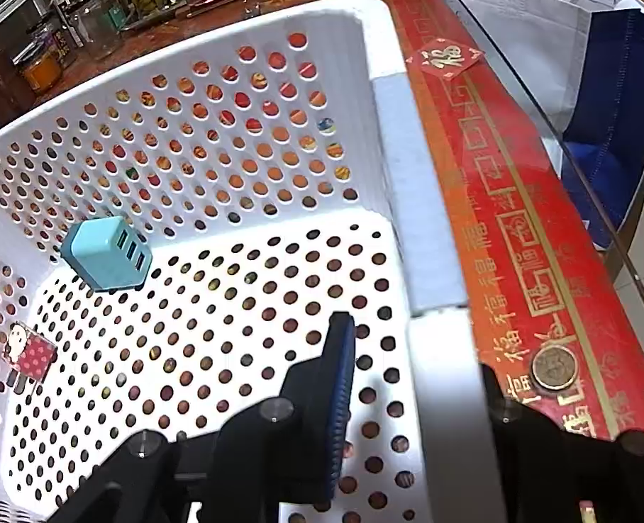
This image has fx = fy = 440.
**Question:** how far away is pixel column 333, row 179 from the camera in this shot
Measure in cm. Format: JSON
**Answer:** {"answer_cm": 22.4}

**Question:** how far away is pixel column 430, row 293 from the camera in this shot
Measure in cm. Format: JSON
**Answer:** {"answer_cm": 7.8}

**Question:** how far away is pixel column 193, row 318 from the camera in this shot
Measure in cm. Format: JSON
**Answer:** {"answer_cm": 23.6}

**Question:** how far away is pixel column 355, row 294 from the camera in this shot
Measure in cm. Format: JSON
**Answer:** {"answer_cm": 21.4}

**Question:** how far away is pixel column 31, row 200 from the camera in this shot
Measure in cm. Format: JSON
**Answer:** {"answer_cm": 24.0}

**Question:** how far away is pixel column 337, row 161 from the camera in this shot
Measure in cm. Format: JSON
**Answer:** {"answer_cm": 21.4}

